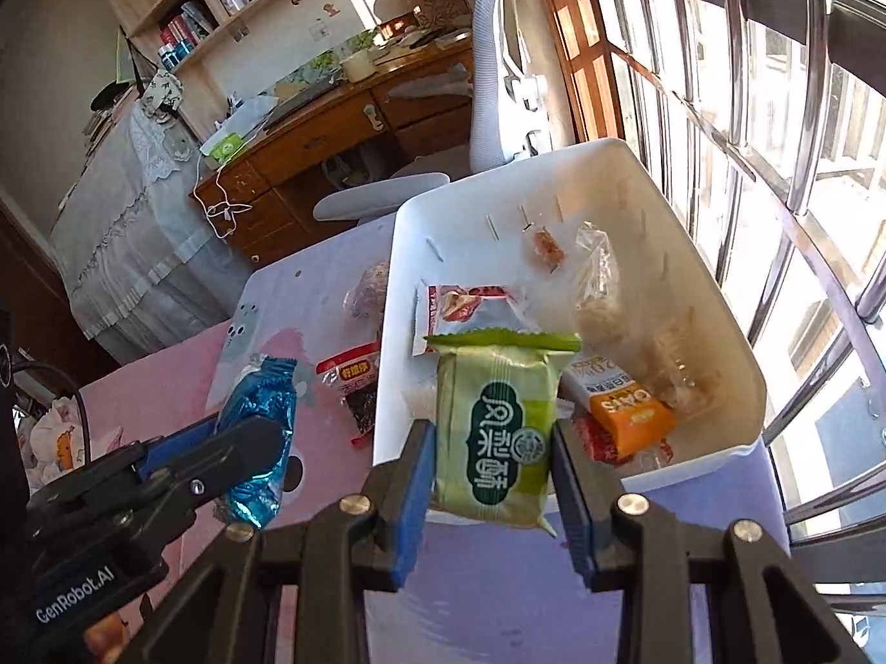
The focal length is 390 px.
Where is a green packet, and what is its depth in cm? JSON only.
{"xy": [495, 376], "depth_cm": 11.8}
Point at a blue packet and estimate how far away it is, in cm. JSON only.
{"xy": [262, 390], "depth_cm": 12.4}
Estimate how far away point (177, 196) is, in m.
1.129
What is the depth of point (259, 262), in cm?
141.5
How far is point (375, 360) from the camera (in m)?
0.350
